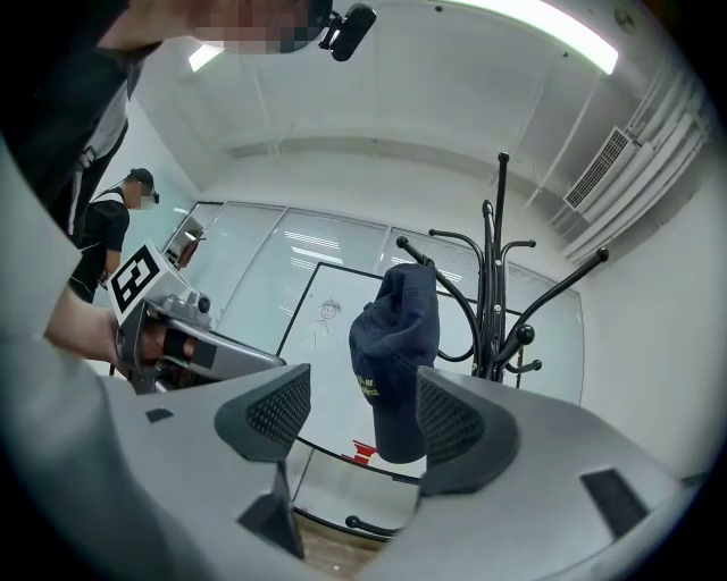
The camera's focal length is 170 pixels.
- depth to the surface at (354,157): 199 cm
- the surface at (334,201) camera depth: 169 cm
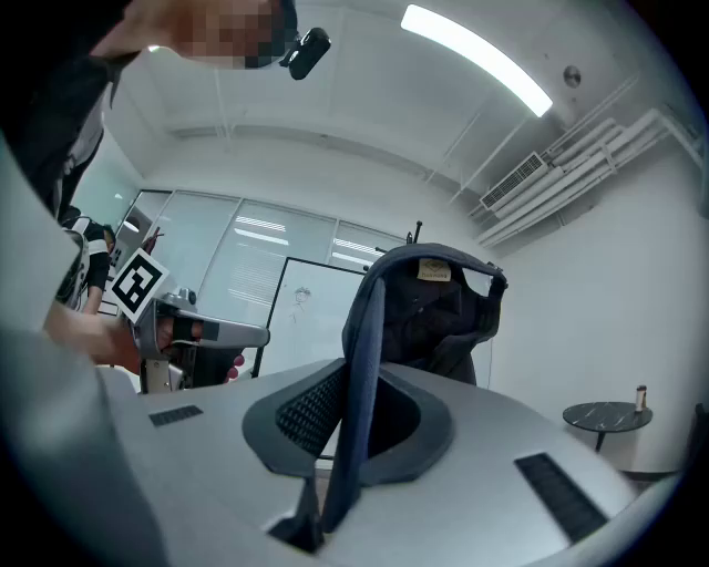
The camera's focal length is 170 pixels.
- depth to the surface at (466,156): 163 cm
- the surface at (487,229) camera depth: 222 cm
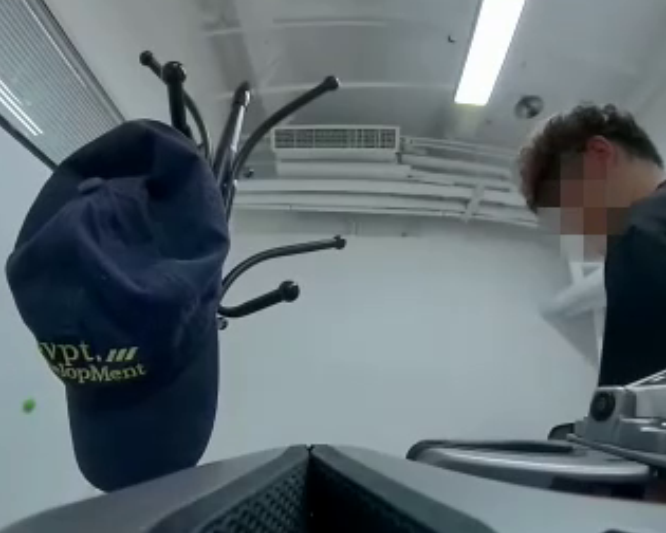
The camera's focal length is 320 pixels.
- depth to the surface at (500,405): 214 cm
- the surface at (352,483) camera depth: 8 cm
